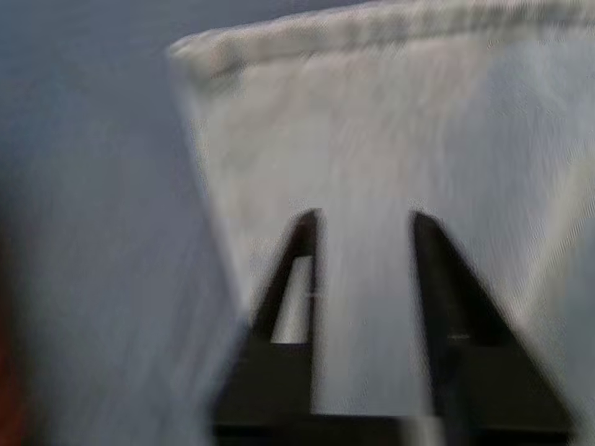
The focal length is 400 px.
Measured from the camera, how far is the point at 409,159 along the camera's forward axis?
172mm

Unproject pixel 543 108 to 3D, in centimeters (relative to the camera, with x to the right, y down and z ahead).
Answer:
(11.1, -5.2, 17.0)

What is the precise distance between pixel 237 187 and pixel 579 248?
151mm

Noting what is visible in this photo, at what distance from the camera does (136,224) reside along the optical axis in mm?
187

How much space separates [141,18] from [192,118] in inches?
2.25

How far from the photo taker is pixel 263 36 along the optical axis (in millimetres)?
179

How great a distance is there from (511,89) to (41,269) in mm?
225

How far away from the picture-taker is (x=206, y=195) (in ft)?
0.60

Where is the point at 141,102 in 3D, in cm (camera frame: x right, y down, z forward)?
(-7.2, -5.6, 19.1)

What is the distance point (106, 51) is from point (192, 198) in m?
0.08

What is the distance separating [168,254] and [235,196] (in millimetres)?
42

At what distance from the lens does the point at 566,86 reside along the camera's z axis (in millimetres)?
172

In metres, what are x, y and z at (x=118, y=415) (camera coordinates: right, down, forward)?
(-0.078, 0.084, 0.179)

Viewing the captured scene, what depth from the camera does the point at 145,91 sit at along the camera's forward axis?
191mm

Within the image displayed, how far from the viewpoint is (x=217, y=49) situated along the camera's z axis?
0.595ft

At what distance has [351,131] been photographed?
0.575 ft

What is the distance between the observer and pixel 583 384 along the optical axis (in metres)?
0.16

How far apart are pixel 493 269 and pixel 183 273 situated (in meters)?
0.14
